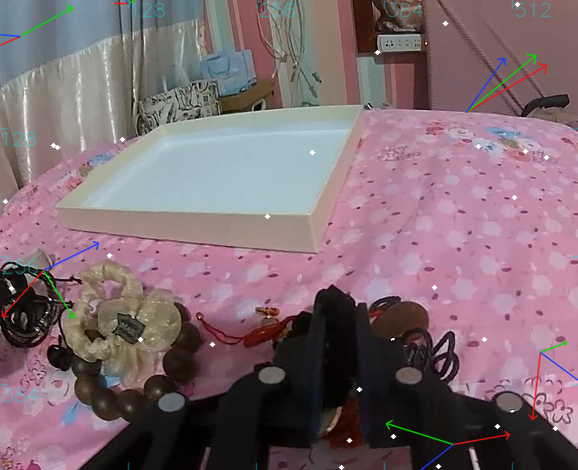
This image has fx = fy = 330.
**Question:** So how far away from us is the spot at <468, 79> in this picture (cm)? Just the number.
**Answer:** 78.0

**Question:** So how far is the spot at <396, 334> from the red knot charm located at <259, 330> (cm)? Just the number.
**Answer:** 7.5

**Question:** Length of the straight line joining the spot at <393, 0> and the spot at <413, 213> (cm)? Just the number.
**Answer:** 91.7

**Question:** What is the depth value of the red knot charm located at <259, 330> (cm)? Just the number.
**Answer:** 17.9

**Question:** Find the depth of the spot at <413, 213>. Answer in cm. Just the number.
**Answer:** 23.2

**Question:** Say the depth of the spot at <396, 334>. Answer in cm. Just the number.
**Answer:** 16.0

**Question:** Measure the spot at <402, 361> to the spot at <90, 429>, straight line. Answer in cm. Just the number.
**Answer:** 17.7

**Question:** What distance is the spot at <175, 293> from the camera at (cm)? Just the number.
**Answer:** 22.4

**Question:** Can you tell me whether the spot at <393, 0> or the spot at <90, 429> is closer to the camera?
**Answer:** spot at <90, 429>

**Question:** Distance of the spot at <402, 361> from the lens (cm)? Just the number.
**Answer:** 8.1

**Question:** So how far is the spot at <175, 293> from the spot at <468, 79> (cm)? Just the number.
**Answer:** 95.8

